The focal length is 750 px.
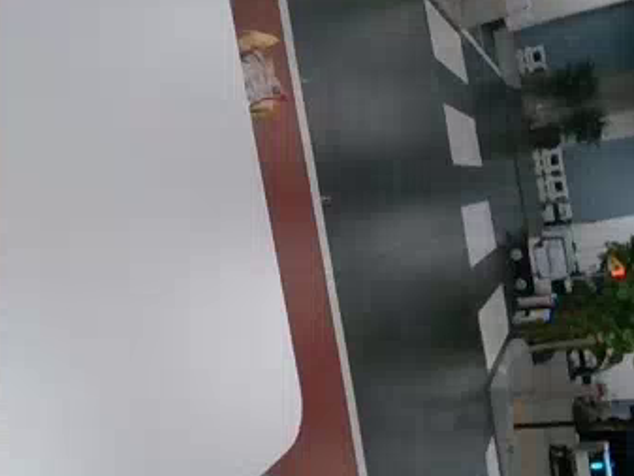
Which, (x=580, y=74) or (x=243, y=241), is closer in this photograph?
(x=243, y=241)

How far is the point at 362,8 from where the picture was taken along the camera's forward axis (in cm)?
449.8

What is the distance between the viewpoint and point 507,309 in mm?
8470

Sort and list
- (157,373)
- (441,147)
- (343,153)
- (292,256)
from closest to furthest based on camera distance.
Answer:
1. (157,373)
2. (292,256)
3. (343,153)
4. (441,147)

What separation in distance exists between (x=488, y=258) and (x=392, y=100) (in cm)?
323.3

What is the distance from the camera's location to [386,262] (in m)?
4.060

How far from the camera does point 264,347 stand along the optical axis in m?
0.532

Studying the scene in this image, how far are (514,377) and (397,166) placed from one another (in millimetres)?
3795

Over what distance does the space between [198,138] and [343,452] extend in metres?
2.691

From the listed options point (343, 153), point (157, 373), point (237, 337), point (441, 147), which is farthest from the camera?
point (441, 147)

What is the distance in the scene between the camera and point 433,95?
244.24 inches

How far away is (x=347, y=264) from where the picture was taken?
3452 millimetres

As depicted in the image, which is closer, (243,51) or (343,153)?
(243,51)

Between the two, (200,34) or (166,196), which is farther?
(200,34)

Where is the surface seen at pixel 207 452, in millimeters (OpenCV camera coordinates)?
(-65, 128, 437)

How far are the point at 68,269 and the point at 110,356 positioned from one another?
0.050 metres

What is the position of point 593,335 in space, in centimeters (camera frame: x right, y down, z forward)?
(301.7, 108.0, 836.5)

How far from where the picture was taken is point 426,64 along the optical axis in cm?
615.0

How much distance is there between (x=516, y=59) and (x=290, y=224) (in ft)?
34.584

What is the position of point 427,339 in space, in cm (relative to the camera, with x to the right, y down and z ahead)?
(68.2, 63.6, 468.5)

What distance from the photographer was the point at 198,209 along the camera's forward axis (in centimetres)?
47.3

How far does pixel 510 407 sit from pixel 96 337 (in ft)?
21.717

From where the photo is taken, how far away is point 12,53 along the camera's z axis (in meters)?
0.333
